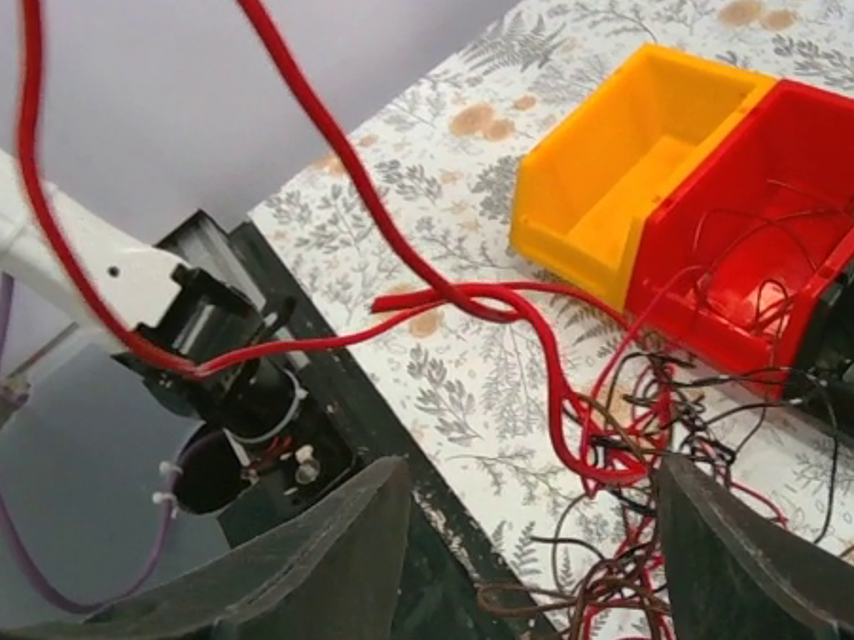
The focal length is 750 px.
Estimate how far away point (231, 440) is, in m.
0.58
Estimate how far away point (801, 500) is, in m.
0.41
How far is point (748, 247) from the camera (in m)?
0.52
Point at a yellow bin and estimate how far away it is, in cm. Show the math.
Position in the image: (620, 156)
Edge pixels: (549, 268), (692, 56)
Size in the image = √((692 - 549)² + (268 - 56)²) = 256 px
True size ≈ 18.2 cm
Depth = focal length · true size / size in the image = 750 · 18.2 / 256 = 53.3 cm
